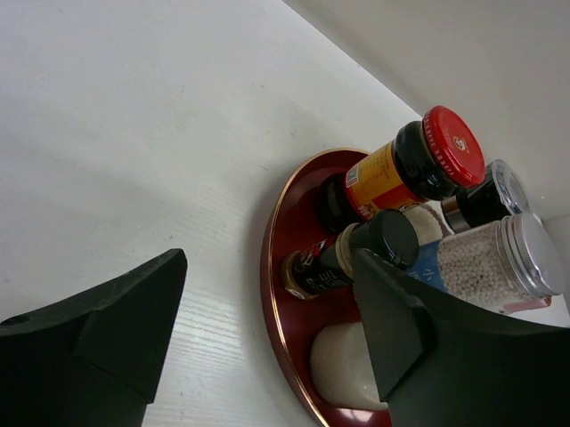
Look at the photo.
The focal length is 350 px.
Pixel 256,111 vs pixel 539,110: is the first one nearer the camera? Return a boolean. True
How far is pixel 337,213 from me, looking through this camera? 314 millimetres.
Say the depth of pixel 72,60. 249 millimetres.
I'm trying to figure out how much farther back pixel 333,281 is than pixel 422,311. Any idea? 167 millimetres.
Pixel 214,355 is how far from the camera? 234 millimetres.
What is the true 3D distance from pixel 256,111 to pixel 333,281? 188 millimetres.
